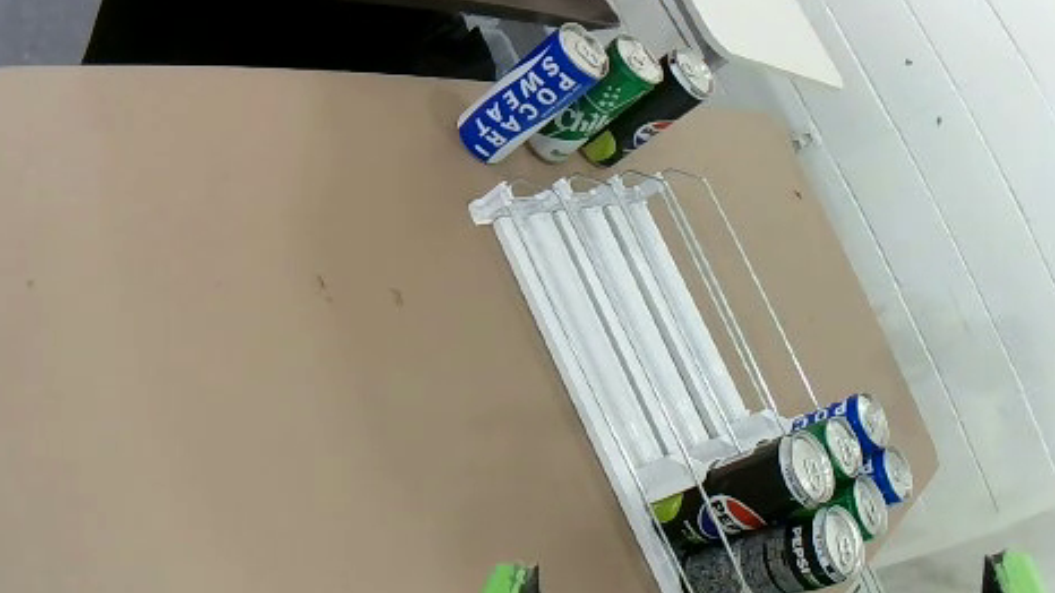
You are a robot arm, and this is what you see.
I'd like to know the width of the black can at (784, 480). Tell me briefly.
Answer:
Just about 5.2 cm.
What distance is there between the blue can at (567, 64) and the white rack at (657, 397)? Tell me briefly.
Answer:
About 28.6 cm.
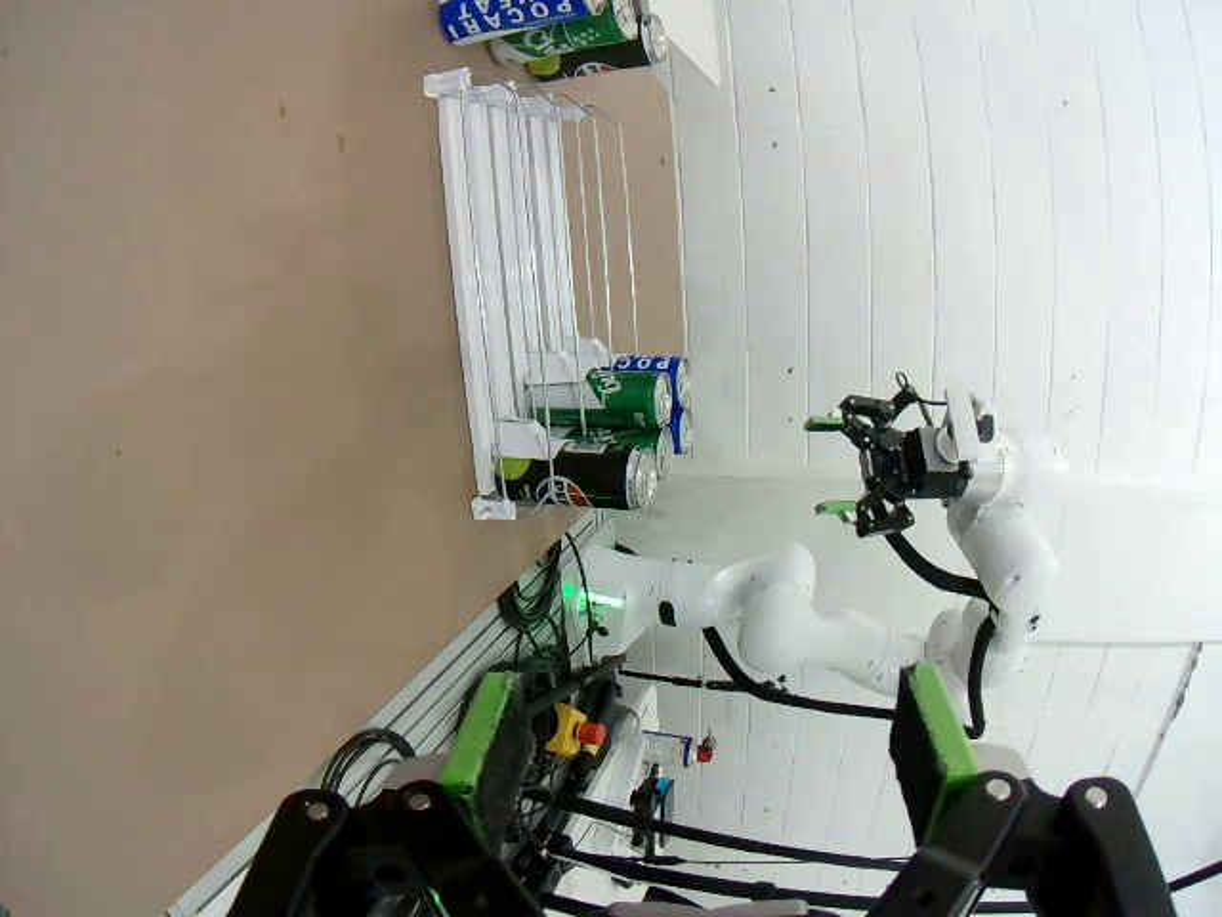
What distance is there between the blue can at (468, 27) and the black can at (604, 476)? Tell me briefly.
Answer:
About 39.6 cm.
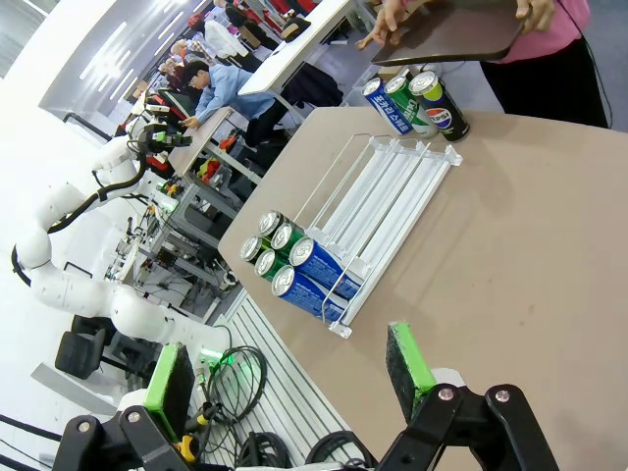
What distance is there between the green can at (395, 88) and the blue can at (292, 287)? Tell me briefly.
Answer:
About 42.1 cm.
